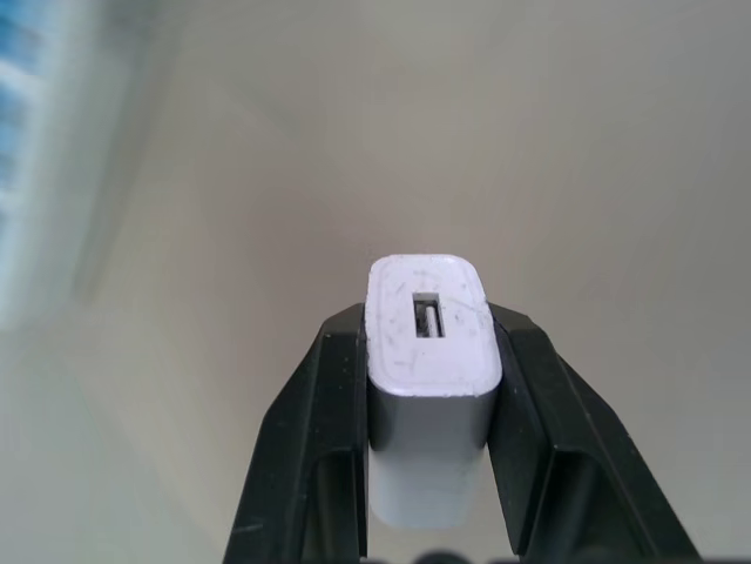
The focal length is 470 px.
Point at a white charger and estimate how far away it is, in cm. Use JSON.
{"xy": [434, 358], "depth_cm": 7.8}
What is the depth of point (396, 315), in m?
0.086
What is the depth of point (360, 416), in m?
0.065
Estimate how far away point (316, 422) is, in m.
0.065
